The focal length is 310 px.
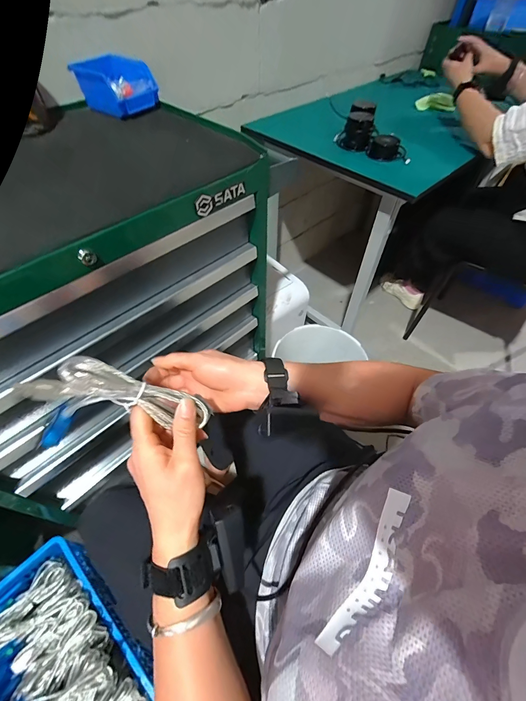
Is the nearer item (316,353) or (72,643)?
(72,643)

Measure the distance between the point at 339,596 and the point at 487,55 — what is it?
145.4 cm

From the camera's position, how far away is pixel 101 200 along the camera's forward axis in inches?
16.76

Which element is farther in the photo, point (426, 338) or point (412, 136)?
point (426, 338)

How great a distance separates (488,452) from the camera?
0.751 feet

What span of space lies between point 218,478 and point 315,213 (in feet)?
4.15

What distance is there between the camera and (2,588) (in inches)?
27.53

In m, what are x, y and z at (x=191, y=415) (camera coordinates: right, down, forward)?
(-0.068, 0.062, 0.294)

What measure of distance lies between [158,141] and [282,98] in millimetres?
698

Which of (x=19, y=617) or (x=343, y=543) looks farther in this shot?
(x=19, y=617)

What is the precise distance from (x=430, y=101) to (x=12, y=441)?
5.067 feet

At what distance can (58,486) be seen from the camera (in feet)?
2.16

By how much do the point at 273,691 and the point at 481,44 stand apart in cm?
152.1

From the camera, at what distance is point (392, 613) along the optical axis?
0.661ft

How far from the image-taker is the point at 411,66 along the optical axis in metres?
1.50

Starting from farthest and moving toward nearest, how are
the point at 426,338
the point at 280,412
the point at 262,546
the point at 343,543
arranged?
the point at 426,338, the point at 262,546, the point at 280,412, the point at 343,543

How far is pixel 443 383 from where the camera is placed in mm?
331

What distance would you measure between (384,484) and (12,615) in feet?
2.79

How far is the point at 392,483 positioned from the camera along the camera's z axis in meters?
0.26

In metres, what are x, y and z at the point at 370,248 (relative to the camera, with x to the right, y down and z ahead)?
(0.382, -0.364, 1.093)

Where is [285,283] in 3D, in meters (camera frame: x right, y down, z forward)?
(0.076, -0.227, 1.042)

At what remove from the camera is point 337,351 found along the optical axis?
1033 mm

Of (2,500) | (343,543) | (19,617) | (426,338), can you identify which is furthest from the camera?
(426,338)
